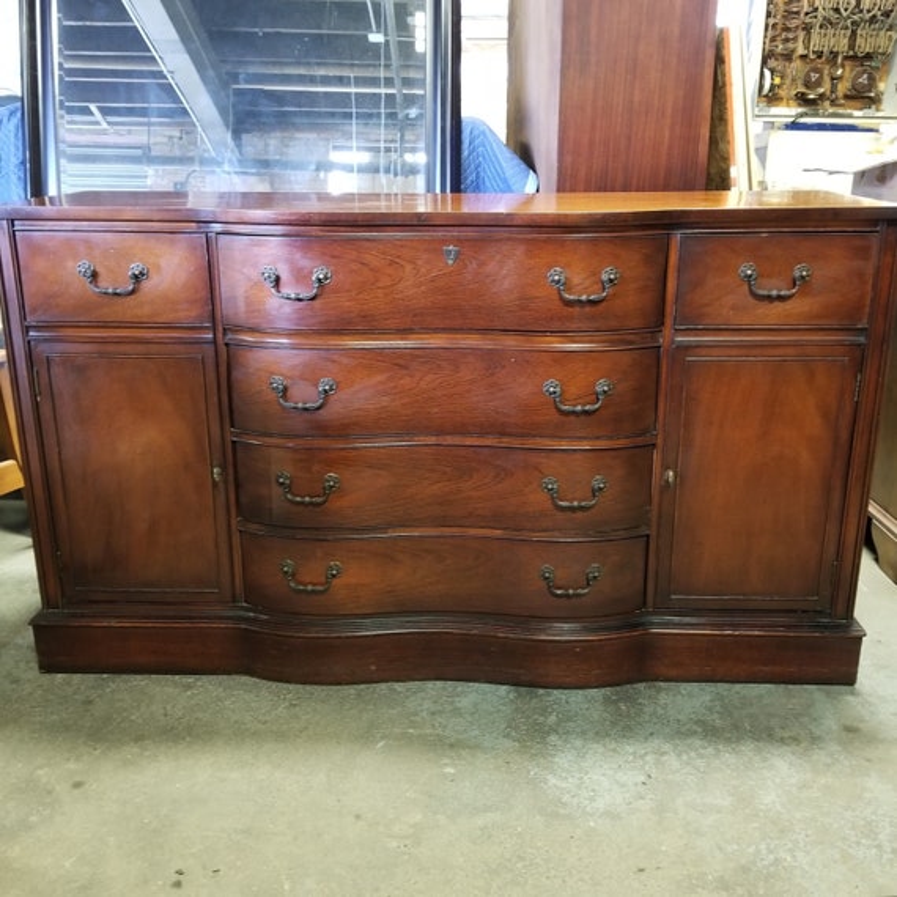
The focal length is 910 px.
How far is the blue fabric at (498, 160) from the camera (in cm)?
254.1
